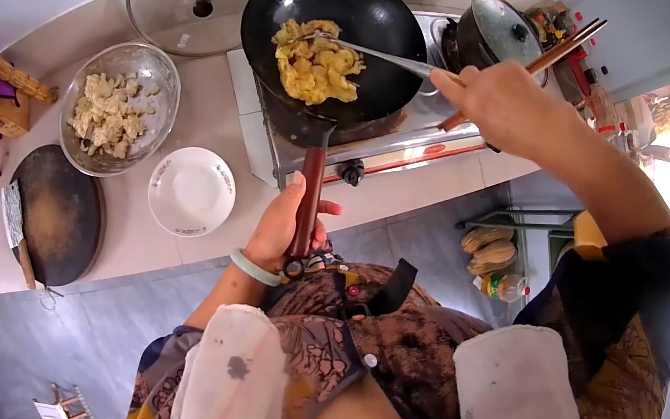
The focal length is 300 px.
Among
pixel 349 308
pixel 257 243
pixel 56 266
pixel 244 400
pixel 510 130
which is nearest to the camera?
pixel 244 400

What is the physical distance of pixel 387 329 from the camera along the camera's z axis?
240 millimetres

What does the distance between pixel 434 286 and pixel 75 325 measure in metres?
1.778

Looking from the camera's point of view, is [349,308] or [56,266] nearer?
[349,308]

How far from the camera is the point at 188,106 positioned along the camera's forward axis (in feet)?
2.116

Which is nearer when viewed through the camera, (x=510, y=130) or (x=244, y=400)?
(x=244, y=400)

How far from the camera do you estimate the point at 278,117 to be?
52.4 cm

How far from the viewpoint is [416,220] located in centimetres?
138.8

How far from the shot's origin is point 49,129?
0.472 metres

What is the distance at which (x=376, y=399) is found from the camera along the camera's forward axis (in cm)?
19.2

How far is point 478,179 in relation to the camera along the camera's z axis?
2.467ft

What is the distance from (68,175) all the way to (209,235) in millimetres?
358

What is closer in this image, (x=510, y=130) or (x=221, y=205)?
(x=510, y=130)

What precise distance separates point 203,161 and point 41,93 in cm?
48.3

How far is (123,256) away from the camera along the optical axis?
549mm

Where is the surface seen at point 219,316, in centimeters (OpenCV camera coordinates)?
(-8.9, 8.7, 21.9)

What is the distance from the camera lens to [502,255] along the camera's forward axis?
1338mm

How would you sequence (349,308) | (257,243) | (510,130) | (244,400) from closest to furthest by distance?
(244,400), (510,130), (349,308), (257,243)

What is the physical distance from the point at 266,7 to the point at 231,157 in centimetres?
32.1

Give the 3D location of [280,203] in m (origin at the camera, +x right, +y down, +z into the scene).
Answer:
(-0.068, -0.007, 0.372)

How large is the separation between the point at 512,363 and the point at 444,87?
0.871 feet

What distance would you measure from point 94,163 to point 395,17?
0.681 m

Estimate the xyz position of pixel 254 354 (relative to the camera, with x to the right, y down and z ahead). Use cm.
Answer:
(-5.3, 10.2, 18.8)
